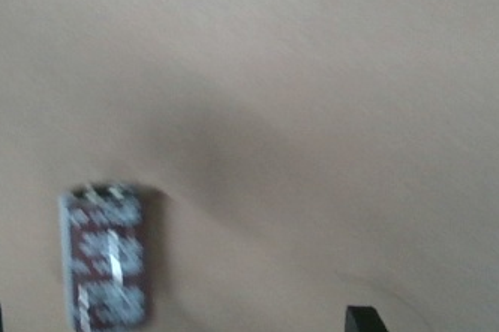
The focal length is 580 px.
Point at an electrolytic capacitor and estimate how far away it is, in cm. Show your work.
Pixel: (101, 216)
Edges: (63, 263), (146, 258)
Span in the image = √((146 - 63)² + (263 - 258)²) = 83 px
True span ≈ 2.8 cm
Depth = focal length · true span / span in the image = 580 · 2.8 / 83 = 19.6 cm
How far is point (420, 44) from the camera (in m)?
0.189
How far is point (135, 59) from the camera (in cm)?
20.5
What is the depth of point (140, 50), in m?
0.204
